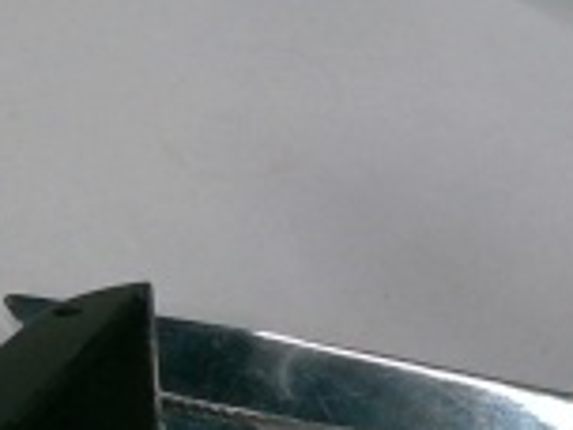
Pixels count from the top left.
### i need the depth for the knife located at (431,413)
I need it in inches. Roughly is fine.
~5 inches

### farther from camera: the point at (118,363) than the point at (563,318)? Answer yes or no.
no

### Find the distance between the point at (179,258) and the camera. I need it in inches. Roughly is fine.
~6 inches

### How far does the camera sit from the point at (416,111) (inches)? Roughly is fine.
~7 inches

